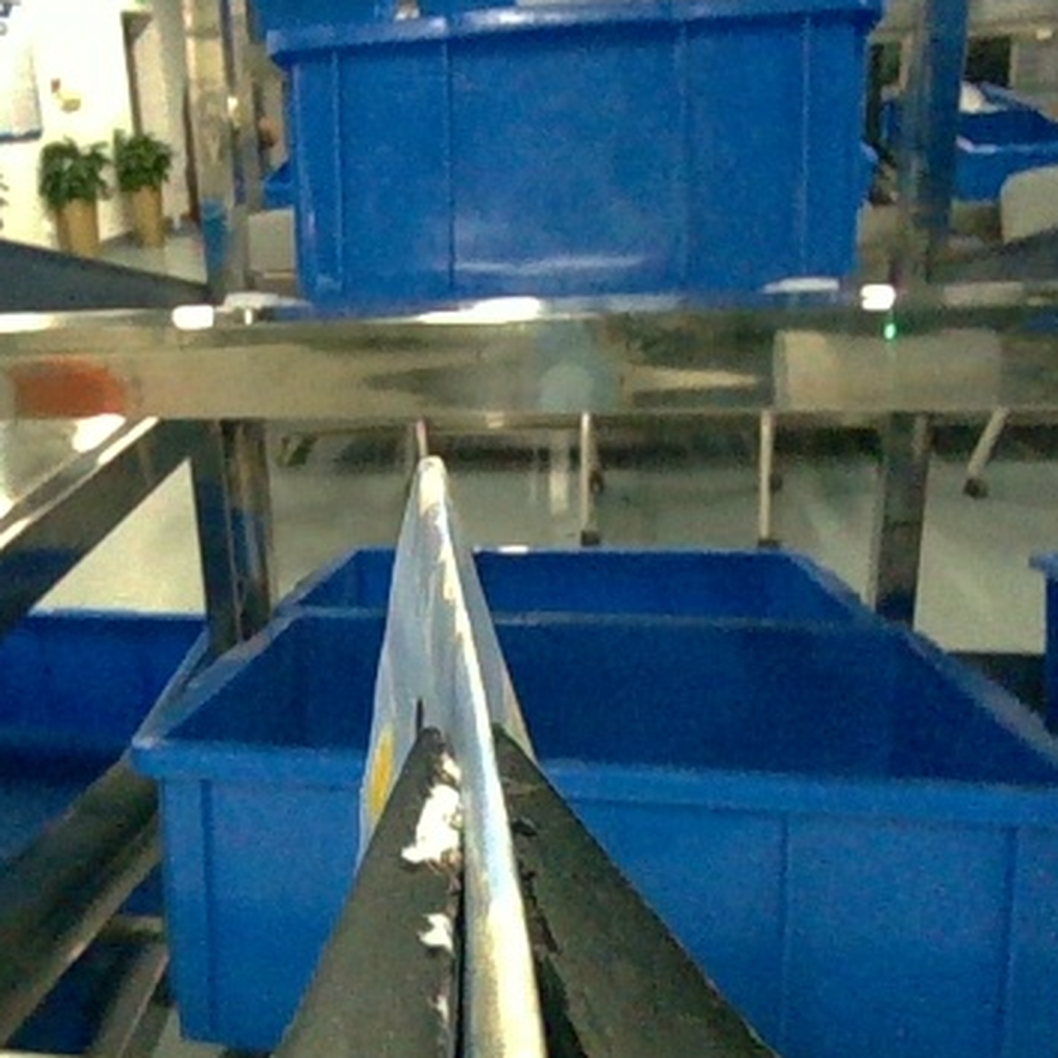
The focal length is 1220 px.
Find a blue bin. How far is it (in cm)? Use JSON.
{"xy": [702, 115], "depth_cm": 69.2}
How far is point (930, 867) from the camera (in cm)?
56.1
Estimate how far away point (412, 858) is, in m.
0.080
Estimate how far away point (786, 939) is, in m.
0.580
